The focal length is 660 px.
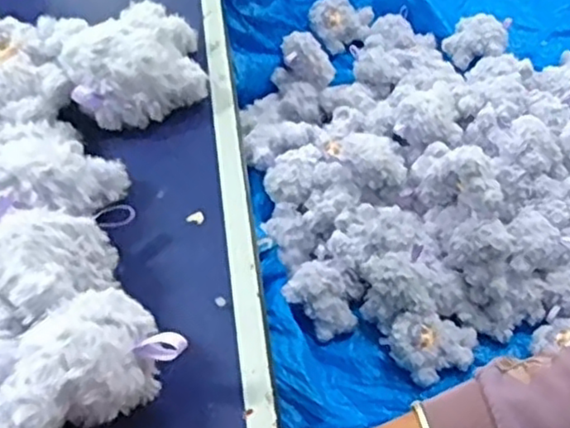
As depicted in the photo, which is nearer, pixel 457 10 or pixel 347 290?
pixel 347 290

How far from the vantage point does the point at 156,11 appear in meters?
0.666

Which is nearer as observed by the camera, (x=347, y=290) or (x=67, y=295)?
(x=67, y=295)

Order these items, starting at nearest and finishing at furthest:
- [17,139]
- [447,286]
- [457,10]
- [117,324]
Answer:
[117,324] < [17,139] < [447,286] < [457,10]

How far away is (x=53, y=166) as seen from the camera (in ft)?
1.773

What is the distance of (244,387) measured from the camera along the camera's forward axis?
0.458m

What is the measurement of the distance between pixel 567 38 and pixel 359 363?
821mm

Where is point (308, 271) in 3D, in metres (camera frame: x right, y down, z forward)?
(0.043, 0.094, 1.064)

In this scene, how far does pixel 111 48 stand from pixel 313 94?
0.707 metres

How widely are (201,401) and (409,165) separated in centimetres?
74.3

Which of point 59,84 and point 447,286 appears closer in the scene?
point 59,84

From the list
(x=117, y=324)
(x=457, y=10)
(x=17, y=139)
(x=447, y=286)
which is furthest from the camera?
(x=457, y=10)

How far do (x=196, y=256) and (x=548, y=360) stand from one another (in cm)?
28.2

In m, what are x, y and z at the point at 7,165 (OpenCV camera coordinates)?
(-0.195, -0.033, 0.537)

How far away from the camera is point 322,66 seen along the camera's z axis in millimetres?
1276

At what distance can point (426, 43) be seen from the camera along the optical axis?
4.402 feet

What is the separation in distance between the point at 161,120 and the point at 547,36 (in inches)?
39.79

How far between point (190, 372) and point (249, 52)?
963mm

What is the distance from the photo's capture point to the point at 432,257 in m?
1.036

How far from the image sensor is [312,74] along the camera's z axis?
127.5 cm

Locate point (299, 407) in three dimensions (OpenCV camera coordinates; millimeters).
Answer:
(23, 274, 929)

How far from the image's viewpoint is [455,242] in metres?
1.006

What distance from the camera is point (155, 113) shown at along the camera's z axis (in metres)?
0.620
